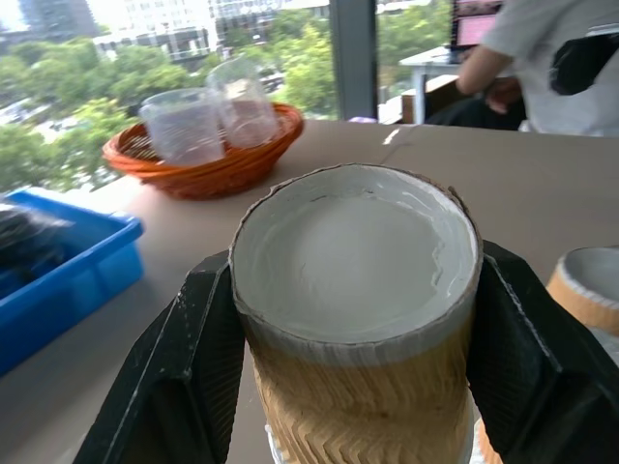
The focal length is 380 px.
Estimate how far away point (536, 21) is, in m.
0.820
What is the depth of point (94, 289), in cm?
33.0
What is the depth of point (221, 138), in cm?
50.7
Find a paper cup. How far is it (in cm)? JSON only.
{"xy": [355, 263], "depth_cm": 8.3}
